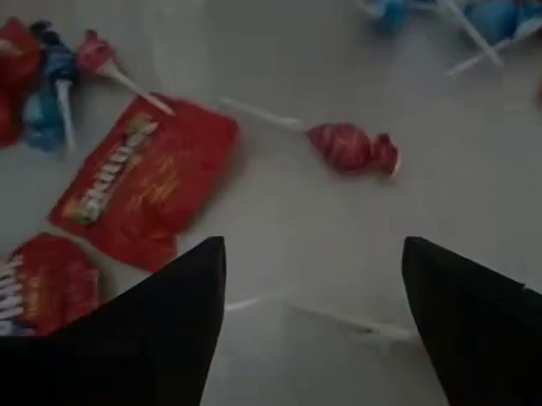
forward distance from fingertips along the gripper's pointing direction to the red packet located at <140, 189> (mm) = 77
the red packet located at <140, 189> left-right relation to gripper = left
